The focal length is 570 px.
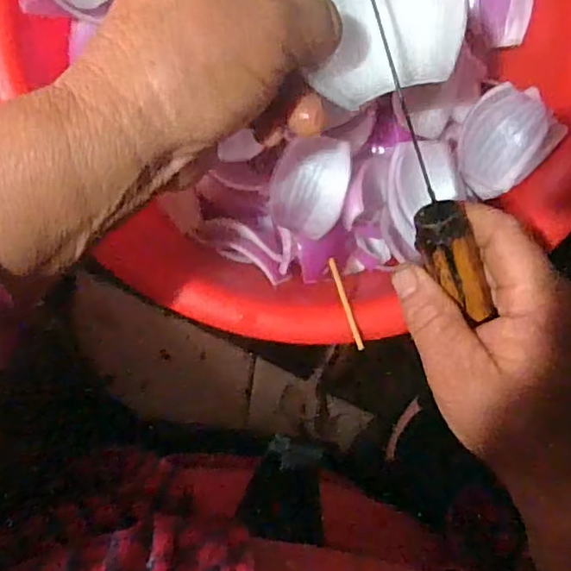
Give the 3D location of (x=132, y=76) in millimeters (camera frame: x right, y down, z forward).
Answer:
(-50, -68, 186)

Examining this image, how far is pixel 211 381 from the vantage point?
2.214ft

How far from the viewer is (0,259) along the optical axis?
186 millimetres

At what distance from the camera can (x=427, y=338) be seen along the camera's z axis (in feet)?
0.859

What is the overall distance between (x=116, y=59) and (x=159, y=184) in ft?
0.145

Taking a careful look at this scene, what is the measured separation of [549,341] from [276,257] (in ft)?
0.537

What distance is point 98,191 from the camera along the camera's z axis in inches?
7.70

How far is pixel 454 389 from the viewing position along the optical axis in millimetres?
249

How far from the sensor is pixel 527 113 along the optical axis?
341mm

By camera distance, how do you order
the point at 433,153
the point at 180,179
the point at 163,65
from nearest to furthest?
the point at 163,65 → the point at 180,179 → the point at 433,153

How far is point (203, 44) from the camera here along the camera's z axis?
186 mm

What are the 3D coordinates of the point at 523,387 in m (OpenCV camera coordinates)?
(0.101, 0.043, 0.243)

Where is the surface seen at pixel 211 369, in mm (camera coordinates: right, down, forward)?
(-87, 99, 674)

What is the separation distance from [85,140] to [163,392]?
51.0cm

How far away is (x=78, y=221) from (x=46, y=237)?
12mm

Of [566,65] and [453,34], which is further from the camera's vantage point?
[566,65]

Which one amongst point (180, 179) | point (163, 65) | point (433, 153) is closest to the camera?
point (163, 65)

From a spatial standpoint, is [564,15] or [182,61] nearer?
[182,61]

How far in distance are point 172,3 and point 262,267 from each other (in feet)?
0.598

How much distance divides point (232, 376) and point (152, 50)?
526mm

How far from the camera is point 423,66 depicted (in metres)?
0.246

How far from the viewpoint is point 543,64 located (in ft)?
1.202

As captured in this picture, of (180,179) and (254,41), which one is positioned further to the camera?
(180,179)
